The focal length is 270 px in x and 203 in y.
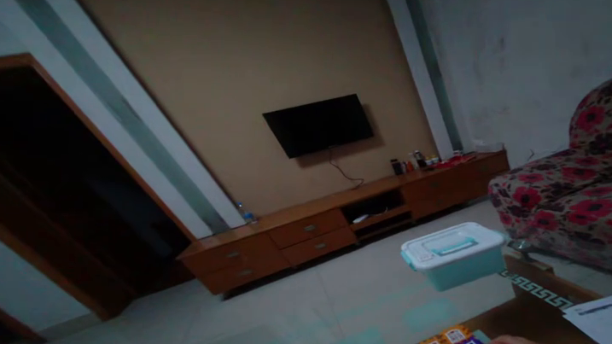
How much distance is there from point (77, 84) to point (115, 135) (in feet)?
1.154

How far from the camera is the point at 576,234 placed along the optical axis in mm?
762

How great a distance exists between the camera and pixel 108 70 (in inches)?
77.26

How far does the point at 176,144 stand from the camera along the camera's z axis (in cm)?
220.4

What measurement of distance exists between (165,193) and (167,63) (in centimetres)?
110.2

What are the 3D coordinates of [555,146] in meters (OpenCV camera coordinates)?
(1.819, -0.300, 1.671)

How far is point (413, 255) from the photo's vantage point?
0.617 metres

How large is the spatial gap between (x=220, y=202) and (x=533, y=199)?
208.3cm

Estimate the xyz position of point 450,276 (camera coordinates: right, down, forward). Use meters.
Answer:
(0.337, 0.327, 0.540)

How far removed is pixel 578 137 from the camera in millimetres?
1171

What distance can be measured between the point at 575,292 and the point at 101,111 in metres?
2.531

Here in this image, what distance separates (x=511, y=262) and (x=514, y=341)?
524 mm

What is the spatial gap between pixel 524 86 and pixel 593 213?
158.0 cm

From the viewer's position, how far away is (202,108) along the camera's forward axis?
227.3 cm

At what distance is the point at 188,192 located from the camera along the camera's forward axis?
224.5 cm

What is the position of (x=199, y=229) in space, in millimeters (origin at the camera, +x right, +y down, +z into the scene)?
(-761, 591, 2276)

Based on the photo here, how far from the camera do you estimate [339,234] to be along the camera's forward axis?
1946 millimetres

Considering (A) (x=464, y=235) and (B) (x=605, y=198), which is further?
(B) (x=605, y=198)

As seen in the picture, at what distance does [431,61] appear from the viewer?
7.454 feet

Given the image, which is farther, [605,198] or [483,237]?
[605,198]
